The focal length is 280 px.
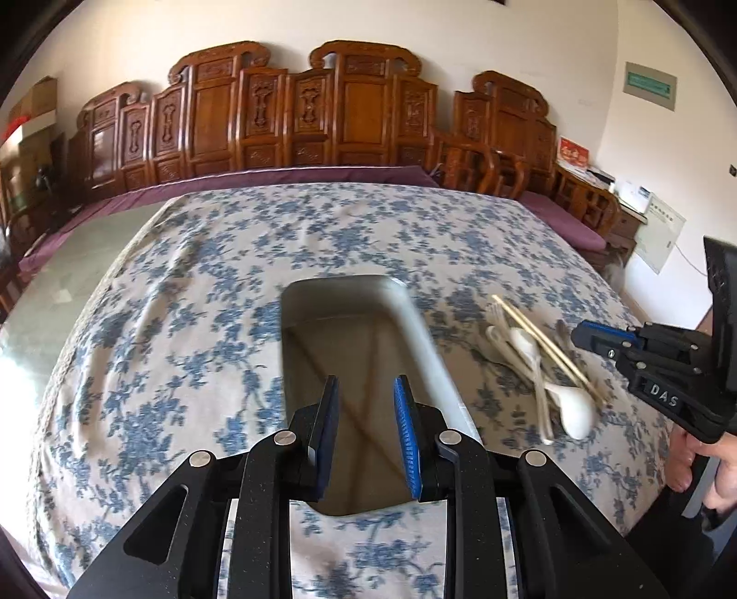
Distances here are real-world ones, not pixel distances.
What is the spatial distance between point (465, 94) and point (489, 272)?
1240 mm

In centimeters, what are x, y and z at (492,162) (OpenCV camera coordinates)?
(38.7, -46.9, 73.0)

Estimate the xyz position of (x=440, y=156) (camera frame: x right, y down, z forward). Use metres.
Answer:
(0.322, -0.703, 1.100)

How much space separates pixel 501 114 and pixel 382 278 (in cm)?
147.7

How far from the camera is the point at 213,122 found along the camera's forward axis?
36.79 inches

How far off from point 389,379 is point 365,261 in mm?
191

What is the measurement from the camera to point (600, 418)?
0.758ft

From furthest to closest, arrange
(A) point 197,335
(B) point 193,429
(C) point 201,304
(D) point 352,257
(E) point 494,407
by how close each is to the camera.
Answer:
(D) point 352,257 > (C) point 201,304 > (A) point 197,335 > (E) point 494,407 > (B) point 193,429

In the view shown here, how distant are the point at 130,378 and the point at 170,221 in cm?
37.6

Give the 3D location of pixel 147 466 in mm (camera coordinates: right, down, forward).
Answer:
(-188, 130, 159)

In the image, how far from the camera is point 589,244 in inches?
36.46

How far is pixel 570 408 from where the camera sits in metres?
0.221

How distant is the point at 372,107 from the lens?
1042mm

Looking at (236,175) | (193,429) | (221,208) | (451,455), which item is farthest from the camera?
(236,175)

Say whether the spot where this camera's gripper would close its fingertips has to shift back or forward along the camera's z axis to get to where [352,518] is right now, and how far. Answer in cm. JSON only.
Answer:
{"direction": "forward", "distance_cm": 3.6}

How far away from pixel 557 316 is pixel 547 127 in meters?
1.546

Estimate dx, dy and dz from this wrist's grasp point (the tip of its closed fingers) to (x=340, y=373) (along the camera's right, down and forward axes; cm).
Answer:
(-2.6, 2.1, 12.8)

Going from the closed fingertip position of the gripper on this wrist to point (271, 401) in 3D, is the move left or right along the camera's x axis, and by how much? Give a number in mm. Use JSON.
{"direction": "left", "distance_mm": 84}

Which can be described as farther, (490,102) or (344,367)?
(490,102)

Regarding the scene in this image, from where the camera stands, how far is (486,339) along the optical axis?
1.012 ft

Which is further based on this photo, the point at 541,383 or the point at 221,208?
the point at 221,208

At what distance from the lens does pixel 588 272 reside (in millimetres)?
483

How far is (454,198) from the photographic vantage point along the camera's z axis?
65.1 centimetres

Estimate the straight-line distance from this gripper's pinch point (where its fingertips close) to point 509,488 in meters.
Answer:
0.081

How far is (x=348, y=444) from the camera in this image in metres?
0.210

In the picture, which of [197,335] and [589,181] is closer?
[197,335]

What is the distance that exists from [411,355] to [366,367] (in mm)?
48
